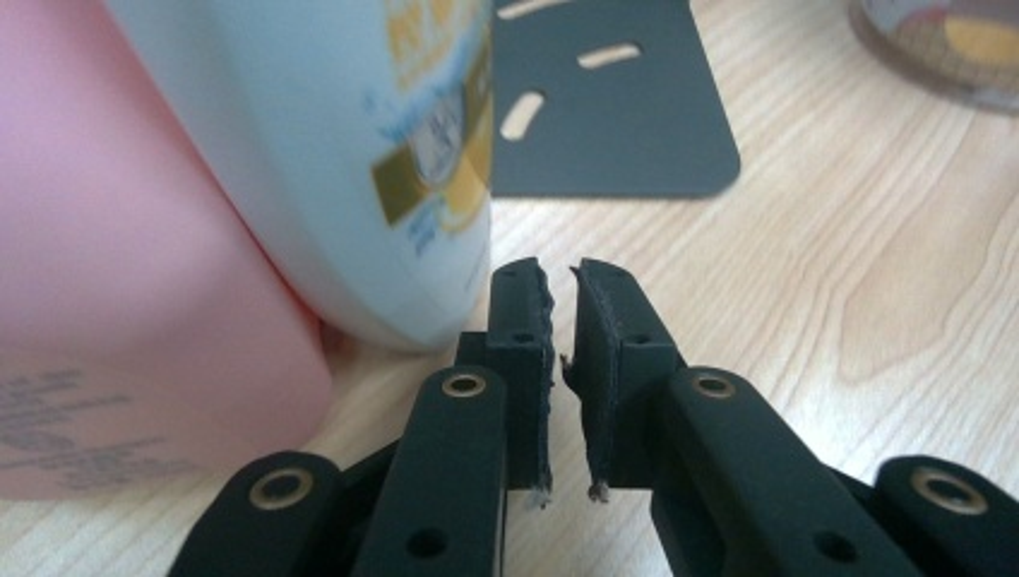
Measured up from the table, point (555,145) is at 0 mm.
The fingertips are 17 mm off the table.
